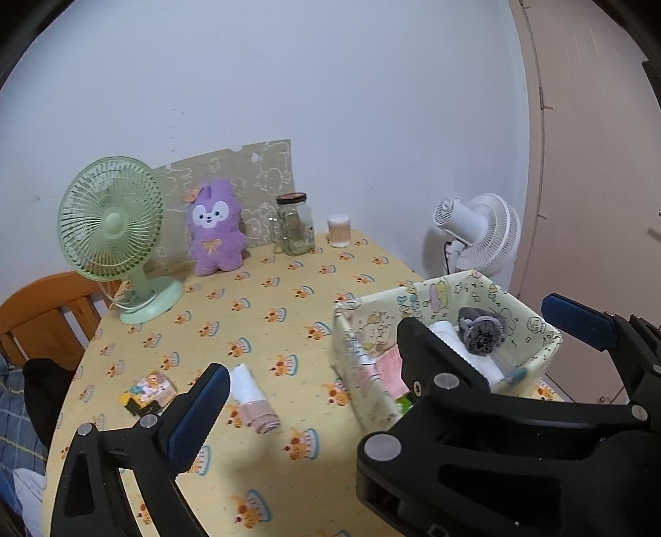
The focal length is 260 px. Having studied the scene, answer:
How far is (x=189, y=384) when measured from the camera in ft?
0.953

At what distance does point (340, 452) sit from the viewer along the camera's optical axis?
0.682 ft

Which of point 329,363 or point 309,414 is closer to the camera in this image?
point 309,414

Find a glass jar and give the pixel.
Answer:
(294, 229)

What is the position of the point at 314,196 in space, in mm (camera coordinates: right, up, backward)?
(-43, 202, -715)

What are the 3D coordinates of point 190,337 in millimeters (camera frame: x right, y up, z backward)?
(-233, -110, -379)

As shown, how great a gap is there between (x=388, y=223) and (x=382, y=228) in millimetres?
27

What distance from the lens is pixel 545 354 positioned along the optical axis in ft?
0.542

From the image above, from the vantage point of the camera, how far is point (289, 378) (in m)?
0.300

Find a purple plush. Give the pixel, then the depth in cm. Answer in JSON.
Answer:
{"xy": [215, 233], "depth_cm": 55.7}

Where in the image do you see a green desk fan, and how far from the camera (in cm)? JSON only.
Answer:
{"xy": [117, 233], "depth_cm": 32.4}

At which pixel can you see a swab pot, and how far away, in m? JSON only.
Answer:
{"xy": [339, 231], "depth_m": 0.643}

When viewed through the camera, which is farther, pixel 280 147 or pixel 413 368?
pixel 280 147

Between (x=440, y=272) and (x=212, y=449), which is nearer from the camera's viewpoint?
(x=212, y=449)

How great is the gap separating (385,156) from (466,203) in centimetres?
34.0

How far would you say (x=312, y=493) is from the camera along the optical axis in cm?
16.9

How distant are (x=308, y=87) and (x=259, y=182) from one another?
0.295m

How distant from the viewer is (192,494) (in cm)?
15.6

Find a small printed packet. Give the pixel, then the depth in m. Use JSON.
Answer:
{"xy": [147, 391], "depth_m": 0.249}

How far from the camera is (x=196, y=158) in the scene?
1.851 feet

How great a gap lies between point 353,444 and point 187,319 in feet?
1.201

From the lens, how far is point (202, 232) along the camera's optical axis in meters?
0.553
